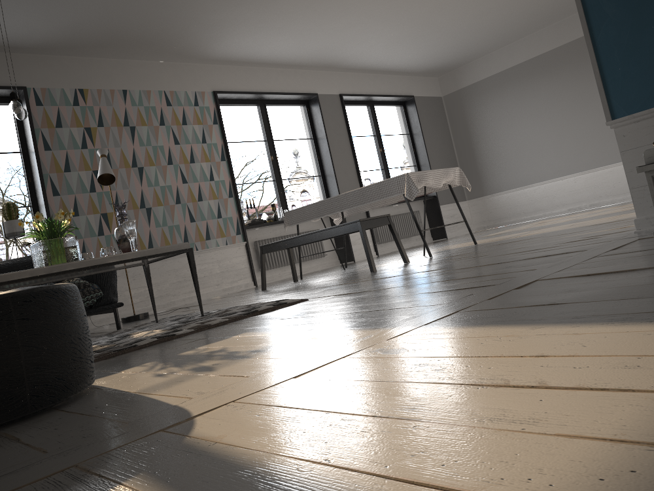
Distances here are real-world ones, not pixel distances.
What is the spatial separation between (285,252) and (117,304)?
12.0 feet

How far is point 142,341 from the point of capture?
288cm

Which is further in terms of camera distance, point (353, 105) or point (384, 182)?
point (353, 105)

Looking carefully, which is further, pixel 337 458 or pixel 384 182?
pixel 384 182

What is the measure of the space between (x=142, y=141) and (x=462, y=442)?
6677 millimetres

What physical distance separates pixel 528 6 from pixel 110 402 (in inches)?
322

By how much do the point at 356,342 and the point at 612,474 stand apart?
3.47 feet

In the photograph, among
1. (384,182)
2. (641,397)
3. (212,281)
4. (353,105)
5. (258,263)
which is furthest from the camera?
(353,105)

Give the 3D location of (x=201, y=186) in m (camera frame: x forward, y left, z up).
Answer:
(7.22, 1.57, 0.74)

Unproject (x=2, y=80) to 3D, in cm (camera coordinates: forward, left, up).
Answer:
(589, 335, 170)

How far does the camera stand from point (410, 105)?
33.6 ft

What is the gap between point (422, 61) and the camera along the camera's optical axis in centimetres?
954

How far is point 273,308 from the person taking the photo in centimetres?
327

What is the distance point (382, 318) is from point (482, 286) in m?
0.49

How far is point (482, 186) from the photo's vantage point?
1048cm

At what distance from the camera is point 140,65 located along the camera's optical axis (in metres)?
6.91

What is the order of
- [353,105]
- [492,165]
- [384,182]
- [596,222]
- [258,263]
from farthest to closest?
[492,165]
[353,105]
[258,263]
[384,182]
[596,222]

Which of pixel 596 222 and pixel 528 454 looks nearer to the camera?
pixel 528 454

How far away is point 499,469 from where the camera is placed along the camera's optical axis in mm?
622

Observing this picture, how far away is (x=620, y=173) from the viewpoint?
341 inches

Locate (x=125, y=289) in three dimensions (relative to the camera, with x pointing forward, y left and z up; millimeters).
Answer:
(6428, 2215, -475)

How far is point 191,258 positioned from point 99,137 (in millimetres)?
3473

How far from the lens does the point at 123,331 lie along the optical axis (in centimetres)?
414
